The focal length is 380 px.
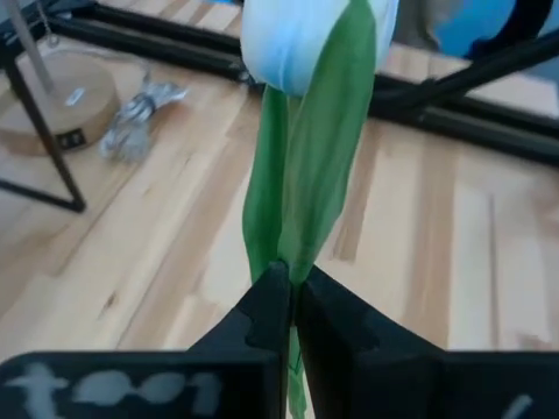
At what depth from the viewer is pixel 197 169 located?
40.8 centimetres

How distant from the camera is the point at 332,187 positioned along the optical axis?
96 mm

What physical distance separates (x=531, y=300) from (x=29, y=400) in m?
0.417

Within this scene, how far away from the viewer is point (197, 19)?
58.3 cm

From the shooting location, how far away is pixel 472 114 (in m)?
0.491

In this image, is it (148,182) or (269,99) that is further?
(148,182)

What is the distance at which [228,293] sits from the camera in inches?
12.88

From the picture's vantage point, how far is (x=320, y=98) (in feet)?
0.301

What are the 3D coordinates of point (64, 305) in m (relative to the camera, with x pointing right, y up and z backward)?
(-0.180, -0.080, -0.304)

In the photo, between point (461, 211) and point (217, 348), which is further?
point (461, 211)

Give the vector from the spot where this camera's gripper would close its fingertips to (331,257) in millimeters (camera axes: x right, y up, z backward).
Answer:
(44, -26, -251)

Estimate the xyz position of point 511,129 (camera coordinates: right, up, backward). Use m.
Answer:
(0.291, 0.100, -0.485)

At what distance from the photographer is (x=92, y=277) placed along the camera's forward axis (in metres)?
0.321

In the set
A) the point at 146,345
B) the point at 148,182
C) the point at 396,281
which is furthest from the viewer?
the point at 148,182

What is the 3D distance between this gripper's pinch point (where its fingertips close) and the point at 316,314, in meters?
0.030

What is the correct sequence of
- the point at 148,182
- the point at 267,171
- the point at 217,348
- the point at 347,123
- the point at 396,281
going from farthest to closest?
the point at 148,182
the point at 396,281
the point at 267,171
the point at 347,123
the point at 217,348

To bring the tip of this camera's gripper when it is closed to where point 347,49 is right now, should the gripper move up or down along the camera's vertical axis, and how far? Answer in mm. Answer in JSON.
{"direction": "up", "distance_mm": 57}

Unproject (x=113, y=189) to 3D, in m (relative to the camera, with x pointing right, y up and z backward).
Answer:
(-0.171, 0.021, -0.379)

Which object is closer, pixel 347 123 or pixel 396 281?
pixel 347 123

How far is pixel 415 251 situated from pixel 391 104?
0.201 metres

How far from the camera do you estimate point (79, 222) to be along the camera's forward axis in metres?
0.352

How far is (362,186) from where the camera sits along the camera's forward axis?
41.9cm

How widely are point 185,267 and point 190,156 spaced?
0.451 ft

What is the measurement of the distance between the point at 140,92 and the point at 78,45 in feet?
0.472

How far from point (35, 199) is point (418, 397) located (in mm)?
413

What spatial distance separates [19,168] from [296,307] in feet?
1.340

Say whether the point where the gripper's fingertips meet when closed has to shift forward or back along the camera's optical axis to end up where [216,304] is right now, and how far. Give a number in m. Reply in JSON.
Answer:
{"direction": "forward", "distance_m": 0.210}
